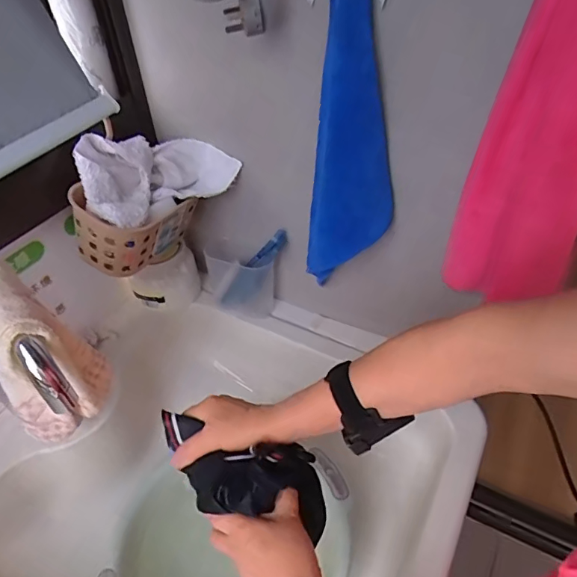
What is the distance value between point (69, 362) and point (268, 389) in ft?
1.483

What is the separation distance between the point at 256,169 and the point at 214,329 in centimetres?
30.5

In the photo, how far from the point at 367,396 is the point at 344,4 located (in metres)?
0.368

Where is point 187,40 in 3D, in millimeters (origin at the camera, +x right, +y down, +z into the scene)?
(-123, -304, 576)

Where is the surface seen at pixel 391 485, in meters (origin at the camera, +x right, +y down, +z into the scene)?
(0.159, 0.304, 0.725)

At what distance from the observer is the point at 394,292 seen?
2.397ft

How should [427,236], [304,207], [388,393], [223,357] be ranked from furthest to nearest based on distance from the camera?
[223,357] > [304,207] > [427,236] > [388,393]

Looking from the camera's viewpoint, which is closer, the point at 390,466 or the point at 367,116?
the point at 367,116

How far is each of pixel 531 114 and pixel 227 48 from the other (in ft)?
1.083

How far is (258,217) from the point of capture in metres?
0.738

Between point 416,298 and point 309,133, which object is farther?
point 416,298

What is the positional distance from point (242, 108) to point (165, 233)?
0.215 meters

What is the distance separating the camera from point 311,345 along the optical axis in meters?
0.750

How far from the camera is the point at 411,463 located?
718 mm

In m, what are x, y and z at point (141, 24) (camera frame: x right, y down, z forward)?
(-0.193, -0.347, 0.617)

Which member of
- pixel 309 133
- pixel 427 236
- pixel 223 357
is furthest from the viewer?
pixel 223 357

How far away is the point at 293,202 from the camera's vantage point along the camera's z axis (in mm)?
693

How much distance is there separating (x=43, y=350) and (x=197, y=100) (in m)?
0.405

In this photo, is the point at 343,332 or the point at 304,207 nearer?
the point at 304,207

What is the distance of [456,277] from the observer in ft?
1.969

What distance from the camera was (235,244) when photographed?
31.00 inches

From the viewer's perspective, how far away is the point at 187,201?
67.8 cm

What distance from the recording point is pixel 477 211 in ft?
1.697
